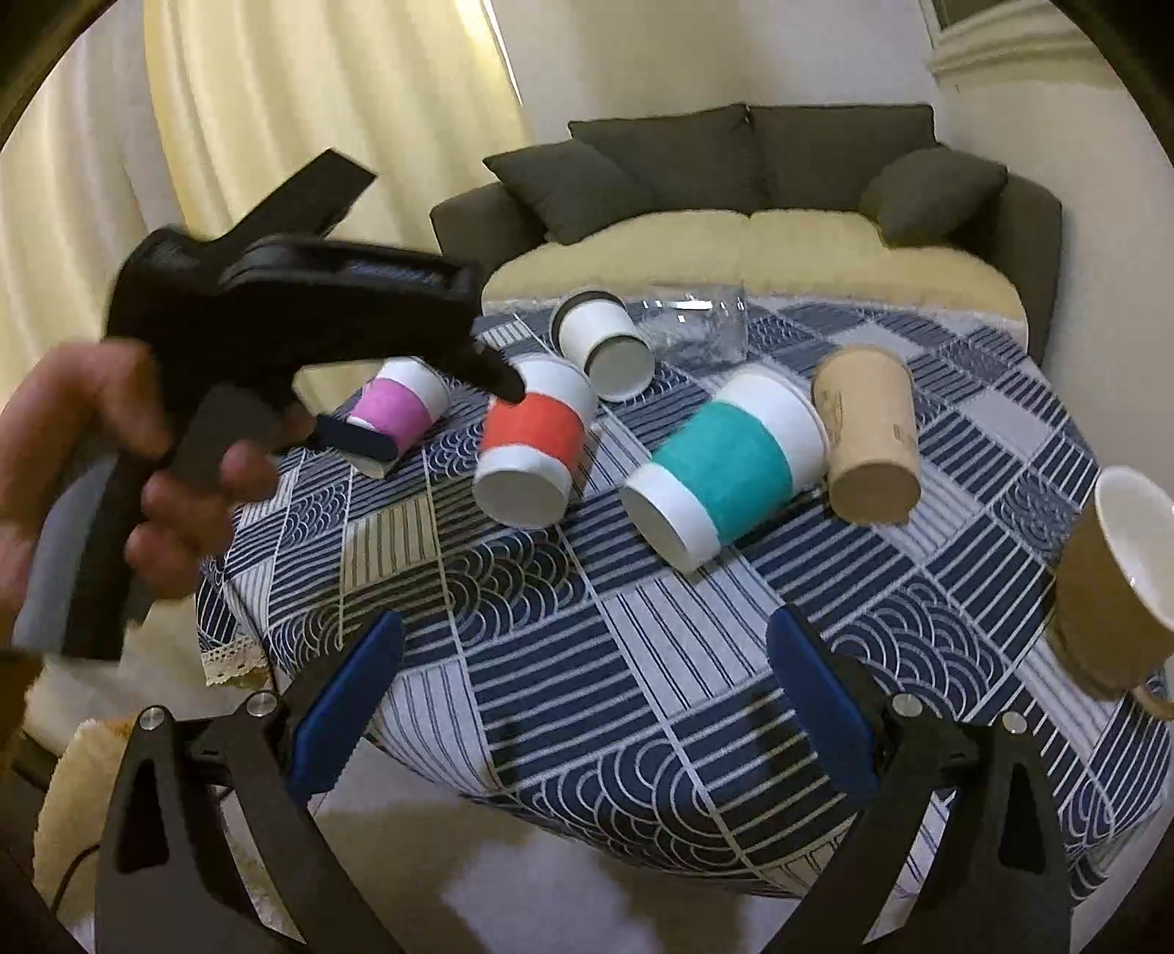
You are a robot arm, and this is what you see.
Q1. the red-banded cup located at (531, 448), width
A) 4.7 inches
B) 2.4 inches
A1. B

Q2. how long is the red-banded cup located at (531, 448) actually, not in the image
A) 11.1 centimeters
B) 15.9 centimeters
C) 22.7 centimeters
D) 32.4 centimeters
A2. A

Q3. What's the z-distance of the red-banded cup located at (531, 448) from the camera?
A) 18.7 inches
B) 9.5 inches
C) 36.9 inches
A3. B

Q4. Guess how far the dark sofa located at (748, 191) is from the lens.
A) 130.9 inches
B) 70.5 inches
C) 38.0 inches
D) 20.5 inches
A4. C

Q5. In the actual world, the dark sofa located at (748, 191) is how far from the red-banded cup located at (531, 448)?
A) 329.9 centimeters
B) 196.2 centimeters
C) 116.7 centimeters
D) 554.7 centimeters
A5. C

